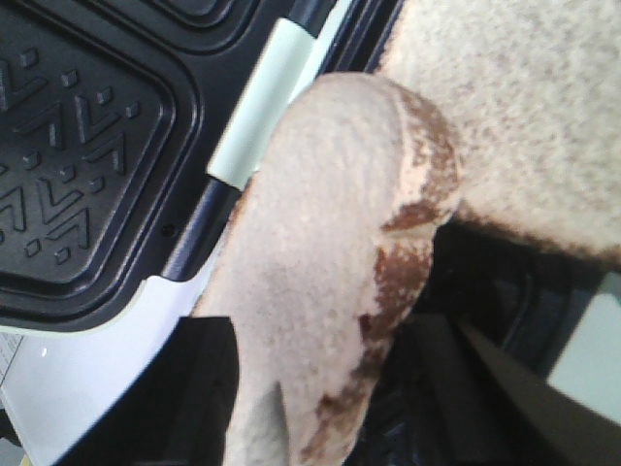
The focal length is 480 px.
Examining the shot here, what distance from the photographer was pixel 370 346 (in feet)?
0.370

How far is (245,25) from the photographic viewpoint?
0.676ft

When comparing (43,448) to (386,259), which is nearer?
(386,259)

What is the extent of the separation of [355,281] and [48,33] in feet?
0.470

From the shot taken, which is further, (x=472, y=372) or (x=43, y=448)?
(x=43, y=448)

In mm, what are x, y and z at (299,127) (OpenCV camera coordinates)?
(-2, -29, 146)

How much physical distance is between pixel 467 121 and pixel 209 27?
4.45 inches

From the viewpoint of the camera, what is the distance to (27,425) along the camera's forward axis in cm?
39.6

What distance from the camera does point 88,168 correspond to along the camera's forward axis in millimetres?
188

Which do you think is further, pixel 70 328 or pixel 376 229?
pixel 70 328

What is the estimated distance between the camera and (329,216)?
0.129 meters

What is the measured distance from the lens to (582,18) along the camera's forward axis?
0.140m

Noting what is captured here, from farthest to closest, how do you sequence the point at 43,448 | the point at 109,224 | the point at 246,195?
the point at 43,448
the point at 109,224
the point at 246,195

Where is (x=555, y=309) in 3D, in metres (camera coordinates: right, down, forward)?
(0.072, 0.025, 0.139)

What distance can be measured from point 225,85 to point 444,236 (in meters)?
0.114

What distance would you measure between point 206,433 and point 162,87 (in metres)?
0.150

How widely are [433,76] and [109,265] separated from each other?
0.151 m

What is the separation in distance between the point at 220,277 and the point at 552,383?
112mm

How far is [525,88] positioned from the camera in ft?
0.475

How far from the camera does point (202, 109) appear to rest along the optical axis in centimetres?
20.6

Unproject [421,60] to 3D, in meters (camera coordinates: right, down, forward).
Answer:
(0.040, -0.057, 0.170)

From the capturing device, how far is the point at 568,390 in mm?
133

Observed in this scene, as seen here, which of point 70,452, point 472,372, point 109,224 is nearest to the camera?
point 70,452
